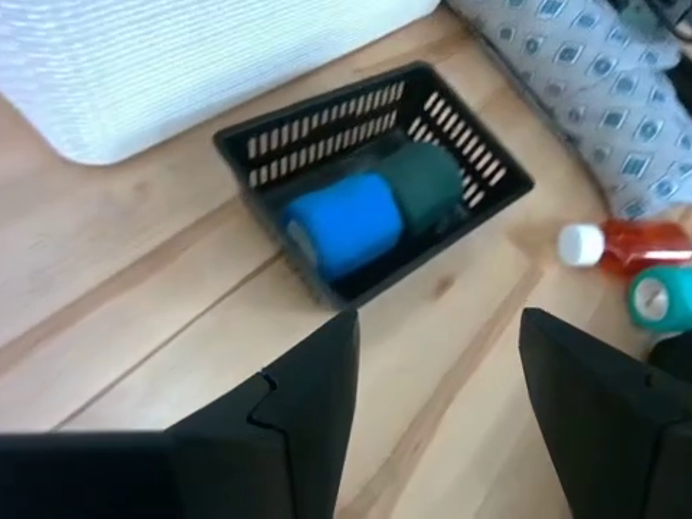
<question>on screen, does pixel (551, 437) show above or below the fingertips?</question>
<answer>Below</answer>
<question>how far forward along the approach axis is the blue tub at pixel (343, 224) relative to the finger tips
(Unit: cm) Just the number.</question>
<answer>13.6</answer>
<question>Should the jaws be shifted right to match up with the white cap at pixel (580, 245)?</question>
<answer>Yes</answer>
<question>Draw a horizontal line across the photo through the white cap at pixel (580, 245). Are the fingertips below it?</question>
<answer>Yes</answer>
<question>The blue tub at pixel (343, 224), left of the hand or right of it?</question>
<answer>left</answer>
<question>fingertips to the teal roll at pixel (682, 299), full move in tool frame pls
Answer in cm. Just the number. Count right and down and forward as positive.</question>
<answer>17.0, 7.8, 18.1</answer>
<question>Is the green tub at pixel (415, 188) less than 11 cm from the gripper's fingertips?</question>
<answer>No</answer>
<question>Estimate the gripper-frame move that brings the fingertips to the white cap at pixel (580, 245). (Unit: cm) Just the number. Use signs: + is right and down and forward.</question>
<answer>10.8, 5.0, 20.8</answer>
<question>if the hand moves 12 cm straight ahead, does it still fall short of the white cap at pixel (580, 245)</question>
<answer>Yes</answer>
